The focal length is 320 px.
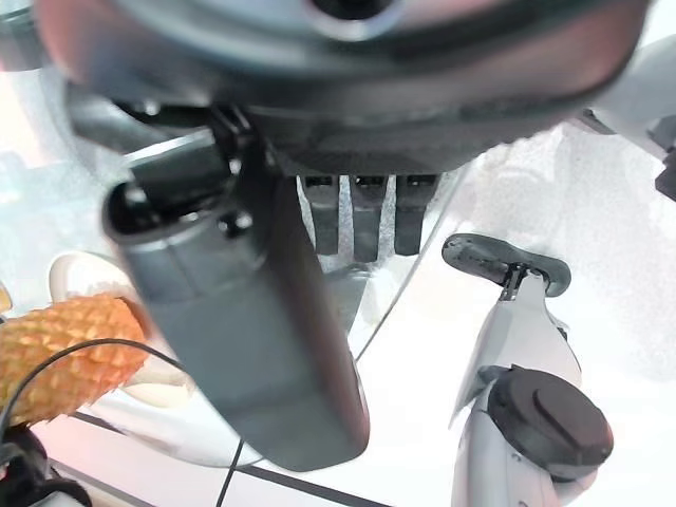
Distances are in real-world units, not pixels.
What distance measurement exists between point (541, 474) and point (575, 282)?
45.4 cm

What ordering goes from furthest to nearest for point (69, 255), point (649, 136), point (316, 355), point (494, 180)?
point (494, 180) > point (69, 255) > point (649, 136) > point (316, 355)

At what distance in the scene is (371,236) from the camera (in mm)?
168

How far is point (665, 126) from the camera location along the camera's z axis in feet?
0.653

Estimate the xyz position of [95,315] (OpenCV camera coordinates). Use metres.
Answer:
(-0.202, 0.044, 0.268)

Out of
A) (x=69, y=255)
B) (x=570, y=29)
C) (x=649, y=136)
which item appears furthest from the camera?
(x=69, y=255)

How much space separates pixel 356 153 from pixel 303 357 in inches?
1.72

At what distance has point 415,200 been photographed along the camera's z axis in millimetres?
137

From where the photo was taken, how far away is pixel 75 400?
0.779 ft

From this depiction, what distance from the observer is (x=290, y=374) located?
6.0 cm

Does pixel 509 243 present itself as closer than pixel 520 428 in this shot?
No

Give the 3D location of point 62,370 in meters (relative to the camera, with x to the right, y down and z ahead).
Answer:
(-0.202, 0.080, 0.235)

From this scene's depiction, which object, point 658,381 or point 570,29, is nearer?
point 570,29

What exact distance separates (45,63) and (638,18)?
1.112ft

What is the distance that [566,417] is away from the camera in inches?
8.95

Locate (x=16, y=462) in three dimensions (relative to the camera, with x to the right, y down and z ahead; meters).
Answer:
(-0.215, 0.134, 0.208)

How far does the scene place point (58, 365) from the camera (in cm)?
23.5

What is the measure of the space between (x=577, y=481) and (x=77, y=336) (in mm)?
382

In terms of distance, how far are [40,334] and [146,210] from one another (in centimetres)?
28.0

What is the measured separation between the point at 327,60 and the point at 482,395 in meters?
0.288

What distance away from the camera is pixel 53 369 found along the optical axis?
0.762 feet

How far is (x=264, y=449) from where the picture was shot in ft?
0.231

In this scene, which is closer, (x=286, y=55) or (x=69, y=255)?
(x=286, y=55)
